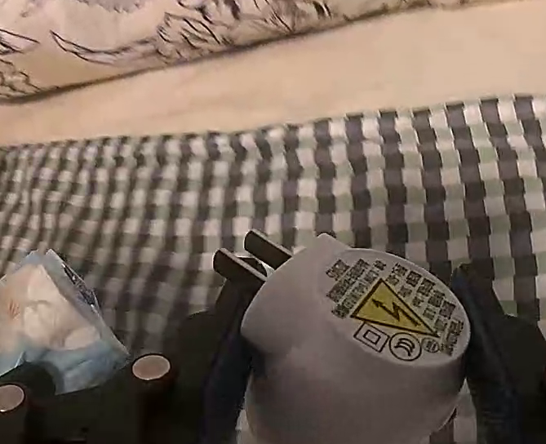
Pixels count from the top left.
more distant: the pack at (32, 321) or the spot at pixel (277, 94) = the spot at pixel (277, 94)
the pale grey plug adapter at (359, 354) camera depth = 8.7 cm
the spot at pixel (462, 19) distance from viewpoint = 31.4 cm
camera range to the spot at pixel (232, 347) = 9.5 cm
the spot at pixel (162, 184) distance from lens = 30.8 cm
